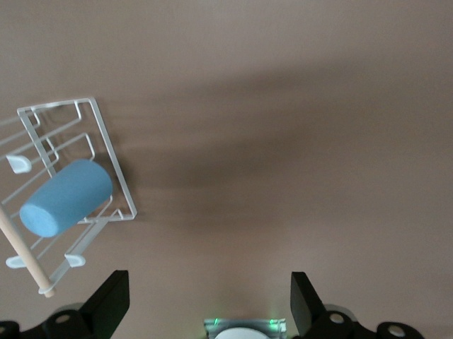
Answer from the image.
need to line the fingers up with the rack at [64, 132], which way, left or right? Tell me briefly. Left for the rack.
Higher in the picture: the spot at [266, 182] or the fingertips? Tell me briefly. The spot at [266, 182] is higher in the picture.
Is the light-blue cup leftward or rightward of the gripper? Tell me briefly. Left, that's it.
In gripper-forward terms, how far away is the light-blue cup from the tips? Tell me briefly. Approx. 22.0cm.
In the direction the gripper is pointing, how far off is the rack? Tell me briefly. It's 30.3cm.
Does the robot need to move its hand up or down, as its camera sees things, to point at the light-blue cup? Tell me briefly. Move up in the image.
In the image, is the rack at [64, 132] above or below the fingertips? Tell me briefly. In the image, the rack at [64, 132] is above the fingertips.
